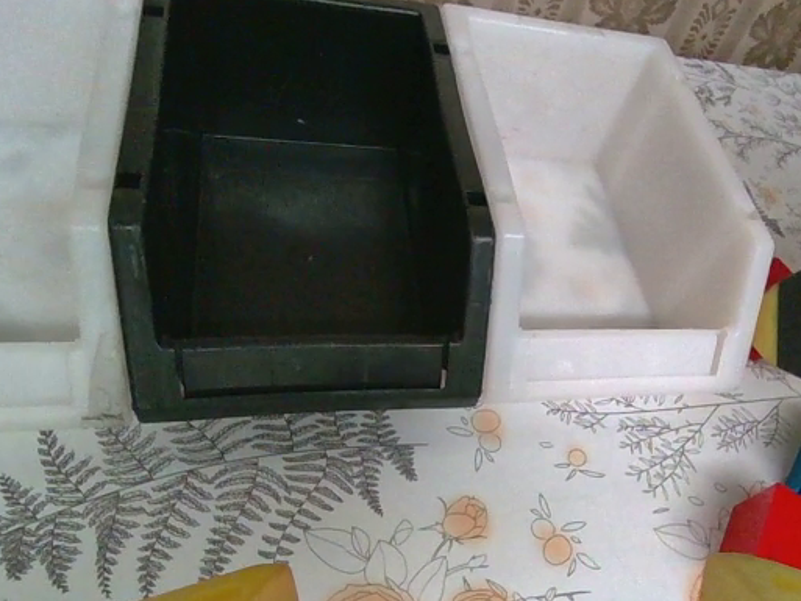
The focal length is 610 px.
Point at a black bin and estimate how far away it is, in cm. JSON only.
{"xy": [300, 222], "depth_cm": 28.9}
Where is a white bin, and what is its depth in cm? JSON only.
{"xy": [636, 248], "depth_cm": 32.9}
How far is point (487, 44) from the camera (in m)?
0.30
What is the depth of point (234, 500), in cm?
22.2
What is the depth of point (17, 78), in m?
0.27
